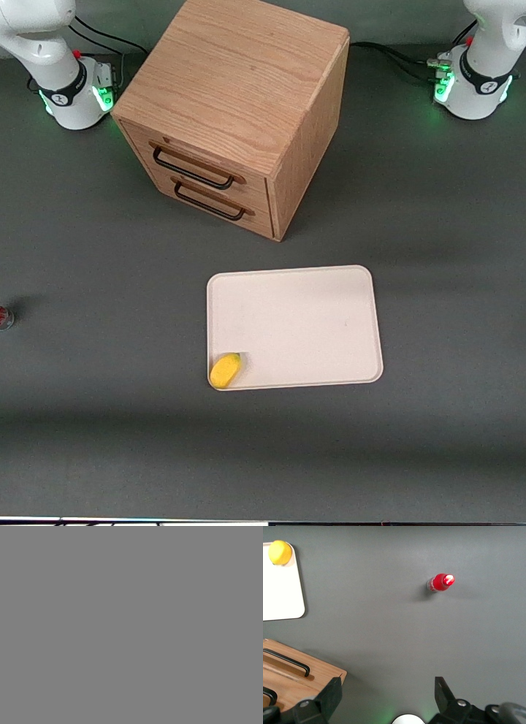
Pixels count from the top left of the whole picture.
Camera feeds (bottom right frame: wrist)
What's the depth to the point at [306, 679]?
Answer:
0.469 meters.
Figure out whether the point at [443, 674] or the bottle at [440, 582] is nearer the camera.
Answer:
The bottle at [440, 582].
The point at [280, 680] or the point at [516, 550]: which one is nearer the camera?
Answer:
The point at [280, 680].
As seen in the photo, which lies farther from the camera: the point at [294, 670] or the point at [462, 664]?
Answer:
The point at [462, 664].
What's the range from the camera to the point at [474, 544]?
Answer:
0.537 meters.
